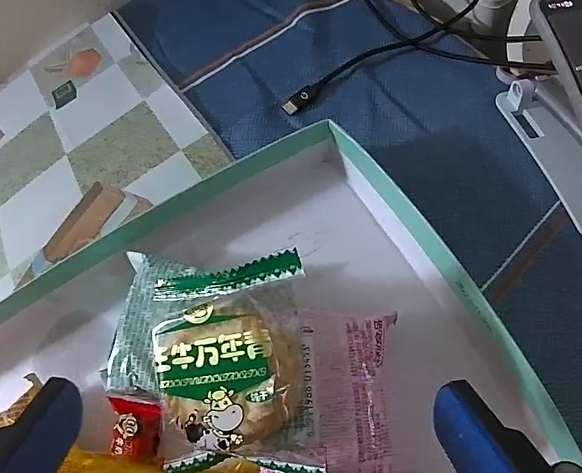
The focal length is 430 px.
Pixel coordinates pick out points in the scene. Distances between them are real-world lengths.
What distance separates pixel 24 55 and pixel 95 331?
0.989 feet

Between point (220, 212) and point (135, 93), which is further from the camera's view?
point (135, 93)

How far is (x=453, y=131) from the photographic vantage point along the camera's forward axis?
24.0 centimetres

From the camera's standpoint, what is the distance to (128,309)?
0.178 m

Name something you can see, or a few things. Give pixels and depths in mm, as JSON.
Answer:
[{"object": "box", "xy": [393, 211], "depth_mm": 200}]

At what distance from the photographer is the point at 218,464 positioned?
14.4cm

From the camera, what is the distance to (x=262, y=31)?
30.2 centimetres

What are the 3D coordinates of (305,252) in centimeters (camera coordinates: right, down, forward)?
(0.7, 0.8, 21.3)

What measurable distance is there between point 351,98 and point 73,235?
0.625ft

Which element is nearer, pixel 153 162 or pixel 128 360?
pixel 128 360

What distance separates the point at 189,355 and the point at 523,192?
194 millimetres

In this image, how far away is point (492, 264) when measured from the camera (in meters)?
0.200

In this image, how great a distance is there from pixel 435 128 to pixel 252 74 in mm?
127

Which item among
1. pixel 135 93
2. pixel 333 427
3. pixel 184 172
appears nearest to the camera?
pixel 333 427

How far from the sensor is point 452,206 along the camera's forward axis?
0.714ft

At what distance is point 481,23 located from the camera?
0.991 feet

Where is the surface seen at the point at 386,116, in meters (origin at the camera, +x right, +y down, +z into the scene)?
(0.058, -0.073, 0.250)

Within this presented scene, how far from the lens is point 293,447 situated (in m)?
0.134
